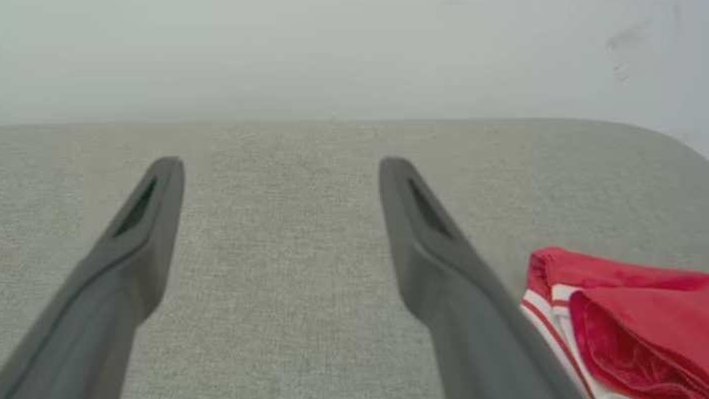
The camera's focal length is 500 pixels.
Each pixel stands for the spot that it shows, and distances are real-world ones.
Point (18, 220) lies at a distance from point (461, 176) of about 346 millimetres.
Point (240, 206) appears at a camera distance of 360 millimetres.
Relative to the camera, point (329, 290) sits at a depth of 300 millimetres.
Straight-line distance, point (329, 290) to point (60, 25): 550 millimetres.
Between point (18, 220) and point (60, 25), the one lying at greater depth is point (60, 25).
